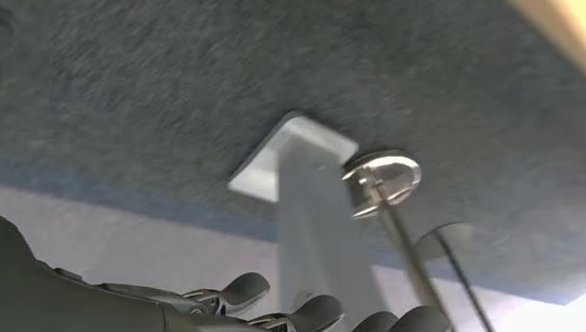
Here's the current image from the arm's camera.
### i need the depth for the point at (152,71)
Its depth is about 1.198 meters.

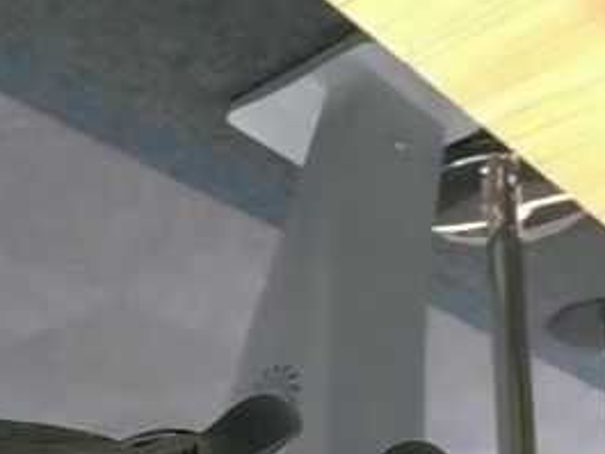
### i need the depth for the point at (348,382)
Its depth is about 1.314 meters.

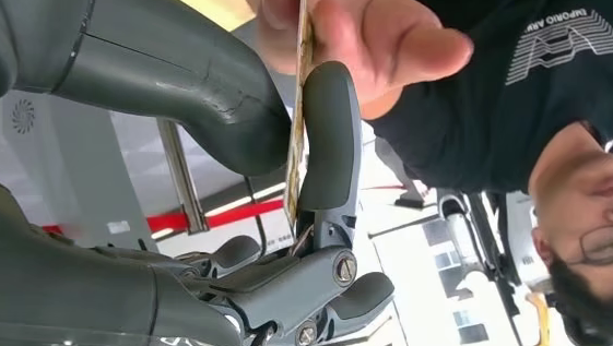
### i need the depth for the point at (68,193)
Its depth is about 1.176 meters.

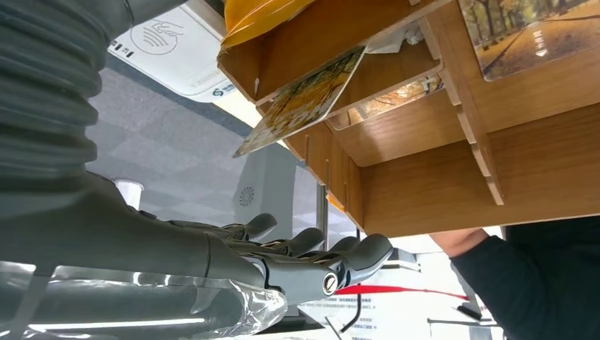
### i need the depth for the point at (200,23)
Its depth is about 0.193 meters.

